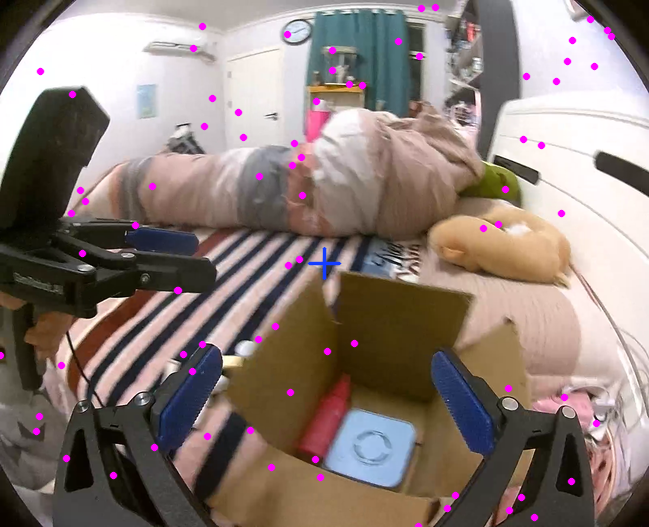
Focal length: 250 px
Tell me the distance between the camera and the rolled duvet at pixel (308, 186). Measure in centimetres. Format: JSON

{"result_cm": 62.9}

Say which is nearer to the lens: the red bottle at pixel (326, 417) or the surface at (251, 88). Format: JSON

{"result": "red bottle at pixel (326, 417)"}

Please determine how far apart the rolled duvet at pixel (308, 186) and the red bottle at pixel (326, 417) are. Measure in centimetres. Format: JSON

{"result_cm": 55.0}

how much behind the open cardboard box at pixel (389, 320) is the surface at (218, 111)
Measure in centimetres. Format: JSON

{"result_cm": 242.7}

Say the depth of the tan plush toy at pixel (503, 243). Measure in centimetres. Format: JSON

{"result_cm": 36.7}

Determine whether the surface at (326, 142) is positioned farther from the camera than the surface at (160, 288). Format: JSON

{"result": true}

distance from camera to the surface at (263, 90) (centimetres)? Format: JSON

{"result_cm": 251.9}

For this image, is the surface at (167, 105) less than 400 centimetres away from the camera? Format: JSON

{"result": true}

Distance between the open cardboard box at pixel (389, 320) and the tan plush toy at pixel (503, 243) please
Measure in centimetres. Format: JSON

{"result_cm": 30.8}

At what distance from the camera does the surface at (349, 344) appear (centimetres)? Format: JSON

{"result_cm": 28.0}

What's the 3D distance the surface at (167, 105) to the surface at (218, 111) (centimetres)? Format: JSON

{"result_cm": 89.3}

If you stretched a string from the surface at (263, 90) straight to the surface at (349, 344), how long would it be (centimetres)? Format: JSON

{"result_cm": 345.4}

